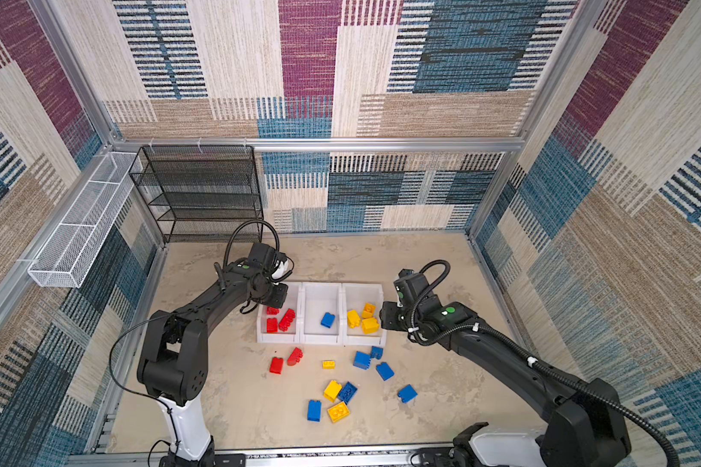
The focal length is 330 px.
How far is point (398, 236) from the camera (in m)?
1.23
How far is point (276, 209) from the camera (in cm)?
117.9
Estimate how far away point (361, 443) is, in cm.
78.7
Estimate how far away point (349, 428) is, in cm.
81.3
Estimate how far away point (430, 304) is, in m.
0.65
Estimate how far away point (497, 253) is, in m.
1.12
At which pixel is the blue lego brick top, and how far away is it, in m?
(376, 352), 0.909 m
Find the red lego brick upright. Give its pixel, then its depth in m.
(276, 365), 0.922 m
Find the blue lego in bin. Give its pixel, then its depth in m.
(327, 320), 0.995 m
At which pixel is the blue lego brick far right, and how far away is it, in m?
(407, 393), 0.855 m
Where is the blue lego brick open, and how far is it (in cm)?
(361, 360), 89.9 cm
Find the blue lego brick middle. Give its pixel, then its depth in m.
(385, 372), 0.893 m
